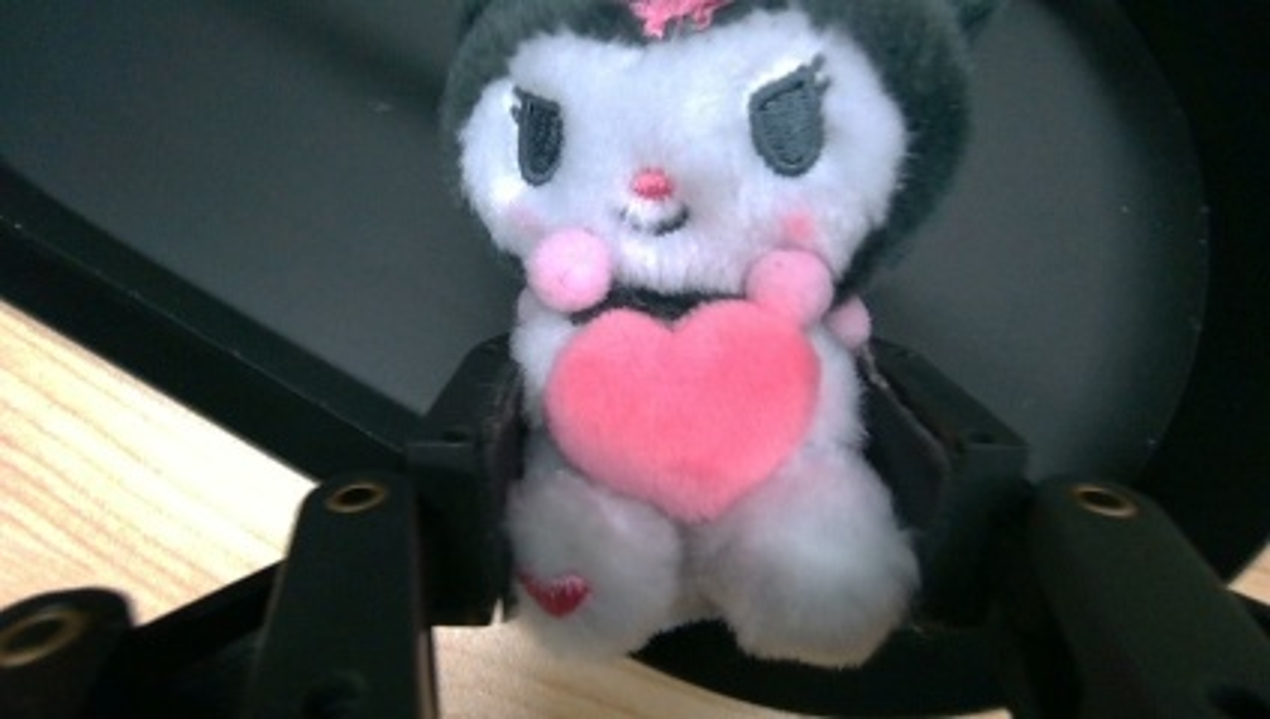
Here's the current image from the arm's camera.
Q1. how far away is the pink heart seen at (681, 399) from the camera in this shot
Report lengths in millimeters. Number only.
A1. 65

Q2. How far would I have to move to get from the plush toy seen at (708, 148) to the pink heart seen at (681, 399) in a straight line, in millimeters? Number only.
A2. 27

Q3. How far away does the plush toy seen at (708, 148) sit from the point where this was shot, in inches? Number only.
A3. 3

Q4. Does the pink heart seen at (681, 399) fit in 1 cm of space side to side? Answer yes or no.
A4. no

